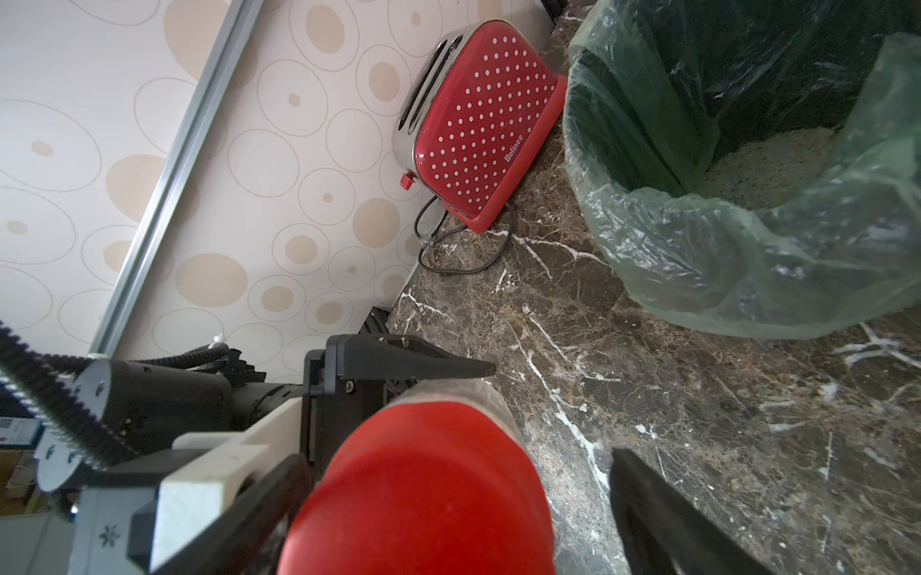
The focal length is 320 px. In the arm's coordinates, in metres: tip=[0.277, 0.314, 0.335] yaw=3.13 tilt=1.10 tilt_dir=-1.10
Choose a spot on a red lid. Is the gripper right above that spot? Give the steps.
Red lid: pixel (423, 497)
Spot straight below the gripper: (460, 469)
Gap right in the image: about 0.009 m, ignoring height (the point only appears left of the landing spot because of the viewpoint)
Gap up in the image: about -0.005 m
Image right, in the arm's axes = (cos(yaw), sin(yaw)) = (cos(3.13), sin(3.13)) = (-1.000, 0.012)
Image up, in the arm's axes = (-sin(yaw), cos(yaw)) = (-0.012, -1.000)
Move = gap right * image right + gap up * image up = 0.009 * (-1.000, 0.012) + (-0.005) * (-0.012, -1.000) = (-0.009, 0.005) m
Target = tip + move = (0.277, 0.314) + (-0.009, 0.005) = (0.268, 0.319) m
Length of the move = sqrt((-0.009)^2 + 0.005^2) = 0.010 m
Lined up (within 0.02 m)? 0.010 < 0.02, so yes
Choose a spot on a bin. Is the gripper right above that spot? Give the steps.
Bin: pixel (698, 249)
Spot straight below the gripper: (460, 469)
Gap right in the image: about 0.068 m
Gap up in the image: about 0.080 m
Image right, in the arm's axes = (cos(yaw), sin(yaw)) = (cos(3.13), sin(3.13)) = (-1.000, 0.012)
Image up, in the arm's axes = (-sin(yaw), cos(yaw)) = (-0.012, -1.000)
Move = gap right * image right + gap up * image up = 0.068 * (-1.000, 0.012) + 0.080 * (-0.012, -1.000) = (-0.069, -0.079) m
Target = tip + move = (0.277, 0.314) + (-0.069, -0.079) = (0.208, 0.235) m
Length of the move = sqrt((-0.069)^2 + (-0.079)^2) = 0.105 m
Lined up (within 0.02 m)? 0.105 >= 0.02, so no
